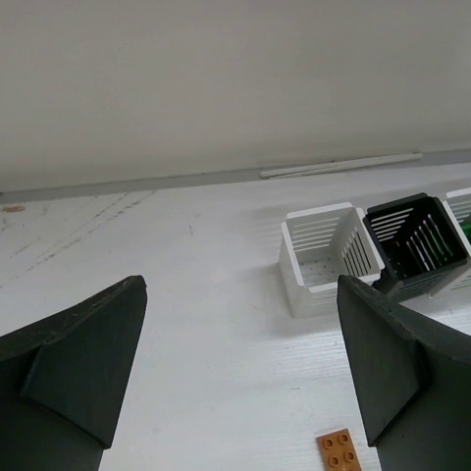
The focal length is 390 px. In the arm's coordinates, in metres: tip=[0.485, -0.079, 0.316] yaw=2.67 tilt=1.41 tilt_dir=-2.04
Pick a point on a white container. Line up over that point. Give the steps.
White container: at (326, 240)
Going straight down, the gripper lands at: (246, 394)
Gap right in the picture ≈ 0.092 m
Gap up in the picture ≈ 0.163 m
Picture right, in the arm's axes = (cos(yaw), sin(yaw)) = (cos(2.67), sin(2.67)) = (-0.891, 0.454)
Picture up, in the arm's axes = (-sin(yaw), cos(yaw)) = (-0.454, -0.891)
Move = gap right * picture right + gap up * picture up = 0.092 * (-0.891, 0.454) + 0.163 * (-0.454, -0.891) = (-0.156, -0.103) m
New position = tip + move = (0.485, -0.079) + (-0.156, -0.103) = (0.329, -0.182) m
Distance to move = sqrt((-0.156)^2 + (-0.103)^2) = 0.187 m
Already lined up (within 0.02 m)? 0.187 >= 0.02, so no
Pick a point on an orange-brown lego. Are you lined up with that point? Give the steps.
Orange-brown lego: at (337, 448)
Going straight down, the gripper lands at: (246, 394)
Gap right in the picture ≈ 0.090 m
Gap up in the picture ≈ -0.052 m
Picture right, in the arm's axes = (cos(yaw), sin(yaw)) = (cos(2.67), sin(2.67)) = (-0.891, 0.454)
Picture up, in the arm's axes = (-sin(yaw), cos(yaw)) = (-0.454, -0.891)
Move = gap right * picture right + gap up * picture up = 0.090 * (-0.891, 0.454) + (-0.052) * (-0.454, -0.891) = (-0.057, 0.087) m
New position = tip + move = (0.485, -0.079) + (-0.057, 0.087) = (0.428, 0.008) m
Distance to move = sqrt((-0.057)^2 + 0.087^2) = 0.104 m
Lined up (within 0.02 m)? 0.104 >= 0.02, so no
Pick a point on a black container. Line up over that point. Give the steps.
Black container: at (411, 230)
Going straight down, the gripper lands at: (246, 394)
Gap right in the picture ≈ 0.190 m
Gap up in the picture ≈ 0.170 m
Picture right, in the arm's axes = (cos(yaw), sin(yaw)) = (cos(2.67), sin(2.67)) = (-0.891, 0.454)
Picture up, in the arm's axes = (-sin(yaw), cos(yaw)) = (-0.454, -0.891)
Move = gap right * picture right + gap up * picture up = 0.190 * (-0.891, 0.454) + 0.170 * (-0.454, -0.891) = (-0.246, -0.065) m
New position = tip + move = (0.485, -0.079) + (-0.246, -0.065) = (0.239, -0.144) m
Distance to move = sqrt((-0.246)^2 + (-0.065)^2) = 0.254 m
Already lined up (within 0.02 m)? 0.254 >= 0.02, so no
